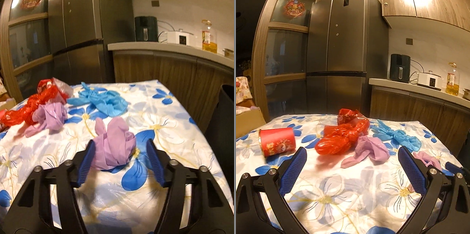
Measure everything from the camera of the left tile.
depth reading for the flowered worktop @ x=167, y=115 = 21.7 cm
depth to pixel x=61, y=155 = 14.2 cm
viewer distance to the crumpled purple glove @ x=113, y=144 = 11.6 cm
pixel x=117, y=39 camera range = 77.8 cm
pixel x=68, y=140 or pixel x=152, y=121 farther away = Pixel x=152, y=121
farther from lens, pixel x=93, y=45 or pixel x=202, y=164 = Pixel x=93, y=45
